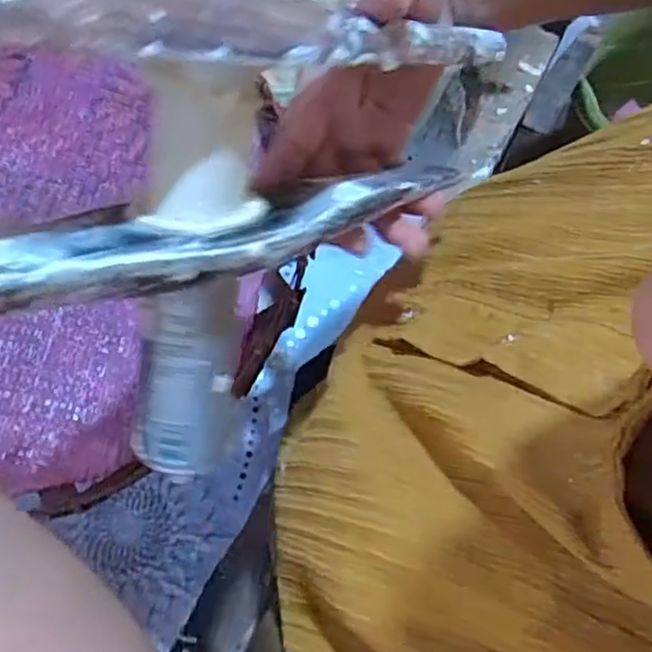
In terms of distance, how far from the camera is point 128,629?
0.920ft

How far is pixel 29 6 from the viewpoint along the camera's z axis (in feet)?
0.508

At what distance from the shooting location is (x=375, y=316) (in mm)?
371

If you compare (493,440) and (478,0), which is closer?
(493,440)

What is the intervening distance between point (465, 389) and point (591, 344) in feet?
0.161

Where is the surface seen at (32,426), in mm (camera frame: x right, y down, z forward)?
(-159, 54, 391)

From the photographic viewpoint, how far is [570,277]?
28.3 cm

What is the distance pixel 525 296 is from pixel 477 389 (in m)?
0.048

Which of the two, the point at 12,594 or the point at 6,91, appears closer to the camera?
the point at 6,91

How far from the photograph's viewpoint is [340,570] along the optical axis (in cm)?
29.4

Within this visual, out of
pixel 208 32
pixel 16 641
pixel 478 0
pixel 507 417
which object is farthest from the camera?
pixel 478 0

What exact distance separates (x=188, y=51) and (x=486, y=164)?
0.597 m

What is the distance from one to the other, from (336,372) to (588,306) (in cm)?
12.7

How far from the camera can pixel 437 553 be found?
0.253 meters

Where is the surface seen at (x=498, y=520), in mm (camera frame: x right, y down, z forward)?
(56, 63, 252)

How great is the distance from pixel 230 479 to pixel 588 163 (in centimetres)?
39.1

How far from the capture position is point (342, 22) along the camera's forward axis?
0.227 m

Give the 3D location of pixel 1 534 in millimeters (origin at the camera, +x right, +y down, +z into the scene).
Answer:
(-109, 69, 247)

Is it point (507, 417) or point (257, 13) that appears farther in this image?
point (507, 417)

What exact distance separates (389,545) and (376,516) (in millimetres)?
15

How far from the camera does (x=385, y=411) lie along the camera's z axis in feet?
1.070

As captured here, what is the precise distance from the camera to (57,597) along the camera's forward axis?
0.258 metres

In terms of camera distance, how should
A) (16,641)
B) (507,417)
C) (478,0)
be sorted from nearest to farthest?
(16,641) < (507,417) < (478,0)
